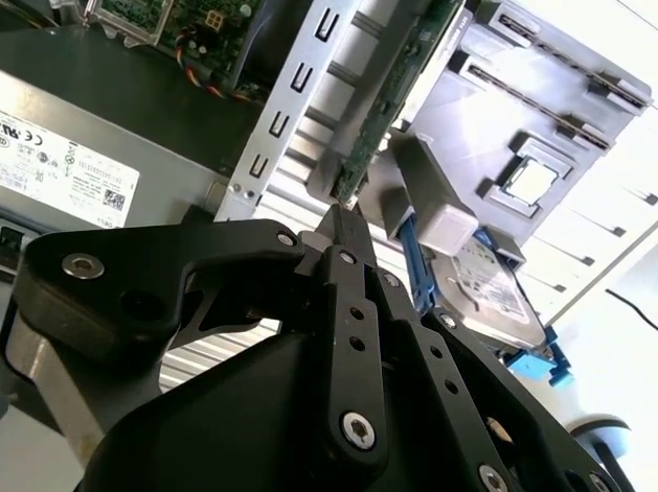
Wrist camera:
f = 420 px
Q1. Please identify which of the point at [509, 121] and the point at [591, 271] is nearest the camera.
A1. the point at [509, 121]

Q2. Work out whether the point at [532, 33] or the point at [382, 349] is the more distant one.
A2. the point at [532, 33]

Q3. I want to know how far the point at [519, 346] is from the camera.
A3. 27.5 cm

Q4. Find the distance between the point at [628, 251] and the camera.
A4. 41.5 cm

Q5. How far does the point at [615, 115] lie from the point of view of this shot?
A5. 33.4 cm

